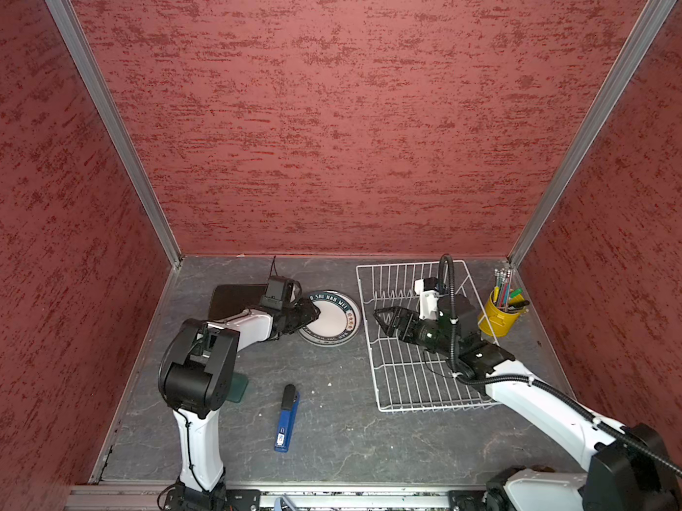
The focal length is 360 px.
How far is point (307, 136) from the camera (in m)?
0.939
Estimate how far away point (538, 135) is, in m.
0.949
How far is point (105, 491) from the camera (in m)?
0.785
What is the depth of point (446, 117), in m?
0.904
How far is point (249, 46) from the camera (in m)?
0.781
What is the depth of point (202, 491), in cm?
63.6
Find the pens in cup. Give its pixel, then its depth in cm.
(505, 298), 99.3 cm
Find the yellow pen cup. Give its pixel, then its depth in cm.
(498, 323), 98.7 cm
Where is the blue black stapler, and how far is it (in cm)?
(291, 396), 87.2 cm
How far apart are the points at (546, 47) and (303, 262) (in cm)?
85.4
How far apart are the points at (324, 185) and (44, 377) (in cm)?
80.9
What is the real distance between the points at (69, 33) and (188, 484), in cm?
94.9
